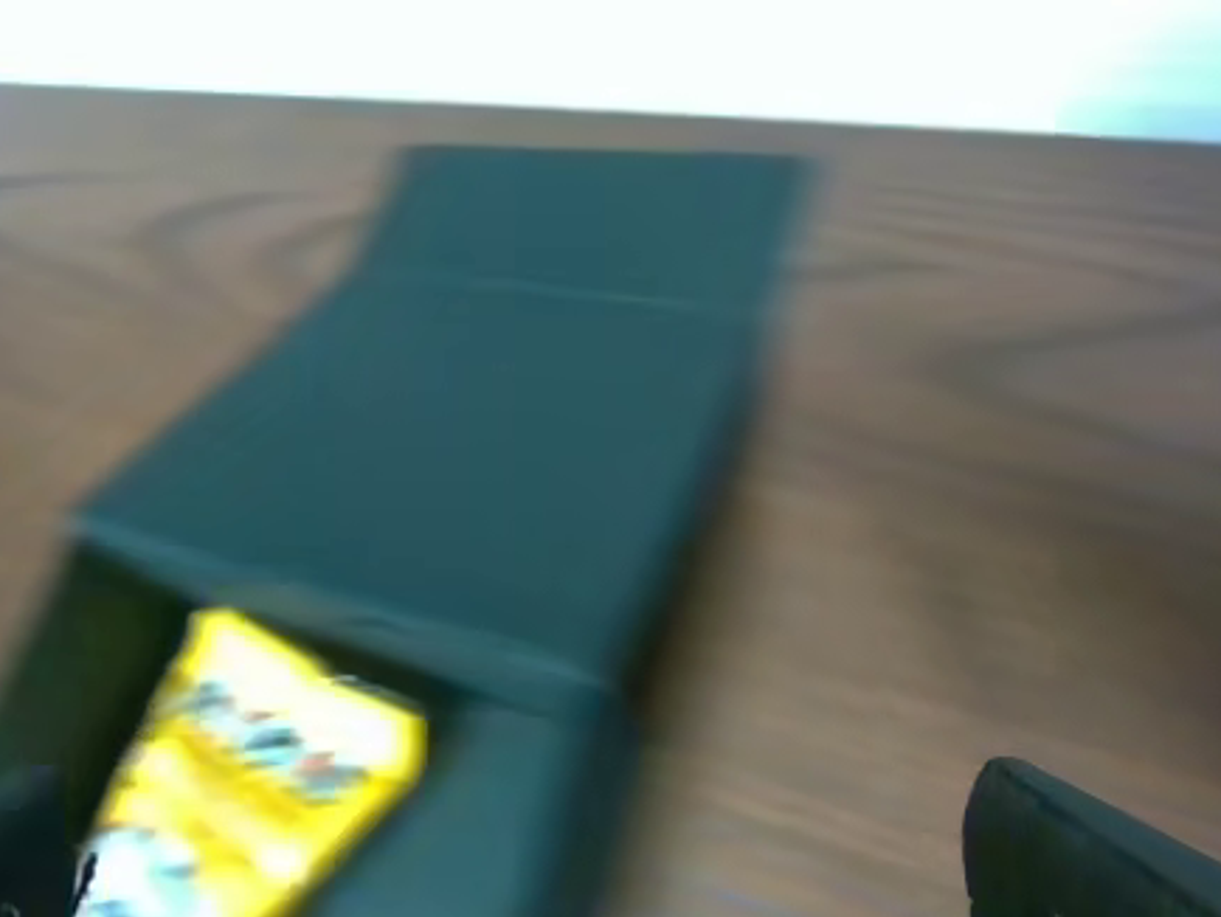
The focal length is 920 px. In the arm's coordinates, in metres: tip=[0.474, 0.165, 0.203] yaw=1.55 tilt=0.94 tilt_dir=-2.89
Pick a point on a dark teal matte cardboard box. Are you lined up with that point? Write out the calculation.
Dark teal matte cardboard box: at (431, 490)
Spot straight below the gripper: (743, 915)
Error right in the image ≈ -0.080 m
Error up in the image ≈ 0.125 m
Image right, in the arm's axes = (cos(yaw), sin(yaw)) = (cos(1.55), sin(1.55)) = (0.021, 1.000)
Image up, in the arm's axes = (-sin(yaw), cos(yaw)) = (-1.000, 0.021)
Move = error right · image right + error up · image up = -0.080 · (0.021, 1.000) + 0.125 · (-1.000, 0.021) = (-0.127, -0.077) m
Goal = tip + move = (0.474, 0.165) + (-0.127, -0.077) = (0.347, 0.088) m
Length of the move = √((-0.127)² + (-0.077)²) = 0.149 m
Lined up (within 0.02 m)? 0.149 ≥ 0.02, so no
